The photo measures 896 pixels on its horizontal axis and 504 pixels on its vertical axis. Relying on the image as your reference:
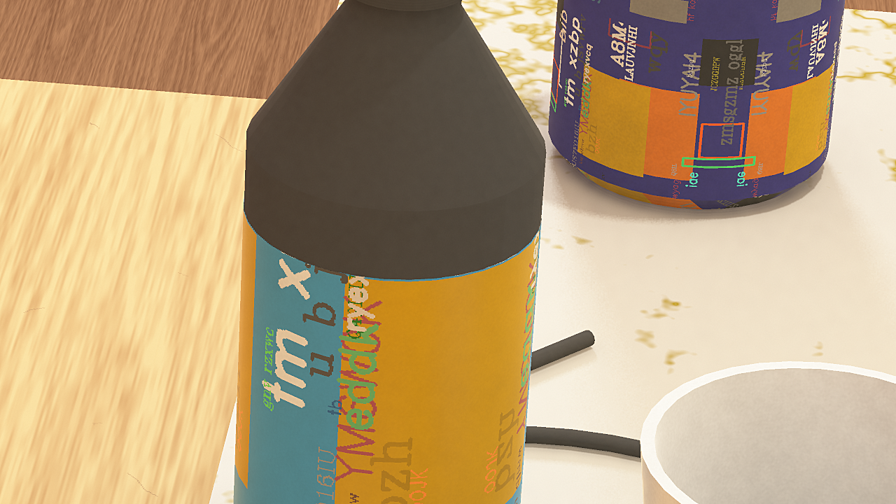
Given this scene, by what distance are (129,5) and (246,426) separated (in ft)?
7.22

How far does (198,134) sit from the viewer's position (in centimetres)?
117.4

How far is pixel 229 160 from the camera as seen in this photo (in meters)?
1.16

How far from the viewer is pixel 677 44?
1.12m

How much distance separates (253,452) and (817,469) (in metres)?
0.14

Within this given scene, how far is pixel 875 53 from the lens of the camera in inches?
49.12

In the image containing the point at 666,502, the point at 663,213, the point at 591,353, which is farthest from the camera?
the point at 663,213

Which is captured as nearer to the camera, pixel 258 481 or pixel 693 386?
pixel 693 386

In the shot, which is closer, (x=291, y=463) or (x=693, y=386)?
(x=693, y=386)

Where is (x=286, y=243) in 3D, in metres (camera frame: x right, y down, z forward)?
(-0.036, -0.002, 0.888)

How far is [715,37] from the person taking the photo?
43.83 inches

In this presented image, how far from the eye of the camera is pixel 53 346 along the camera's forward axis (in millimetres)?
1058

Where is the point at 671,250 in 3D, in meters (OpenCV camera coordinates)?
(0.064, 0.000, 1.122)

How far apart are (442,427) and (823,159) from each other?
291 millimetres

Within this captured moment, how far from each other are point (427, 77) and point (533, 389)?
190 millimetres

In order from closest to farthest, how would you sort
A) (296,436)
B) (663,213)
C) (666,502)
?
1. (666,502)
2. (296,436)
3. (663,213)

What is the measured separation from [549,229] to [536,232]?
22.6cm

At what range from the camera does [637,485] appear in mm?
1008

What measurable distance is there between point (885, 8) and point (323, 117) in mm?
2335

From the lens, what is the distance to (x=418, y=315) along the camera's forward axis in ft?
2.91

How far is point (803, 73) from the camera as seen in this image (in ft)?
3.71

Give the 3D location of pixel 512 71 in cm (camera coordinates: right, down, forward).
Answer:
(2.0, -5.6, 122.1)
